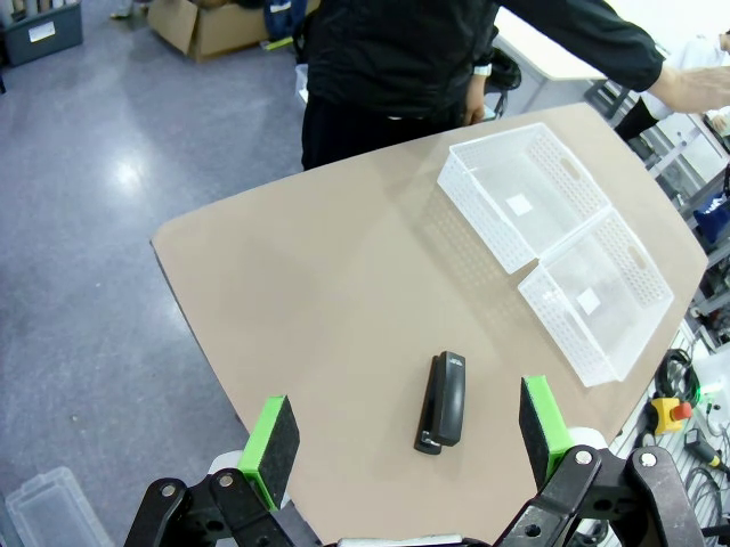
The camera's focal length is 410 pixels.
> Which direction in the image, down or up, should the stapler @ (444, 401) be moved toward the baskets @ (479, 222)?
up
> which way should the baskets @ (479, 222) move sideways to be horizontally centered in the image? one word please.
left
